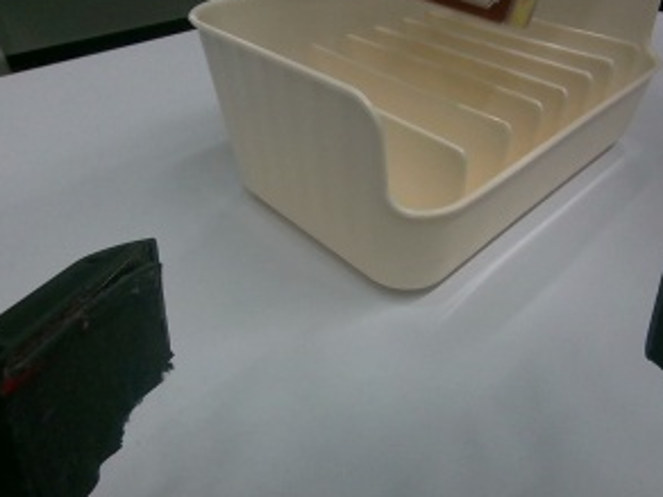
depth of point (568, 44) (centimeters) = 28
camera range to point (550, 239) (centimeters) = 24
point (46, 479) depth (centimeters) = 6
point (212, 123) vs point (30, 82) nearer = point (212, 123)
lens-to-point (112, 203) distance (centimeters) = 27
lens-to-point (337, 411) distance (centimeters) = 18
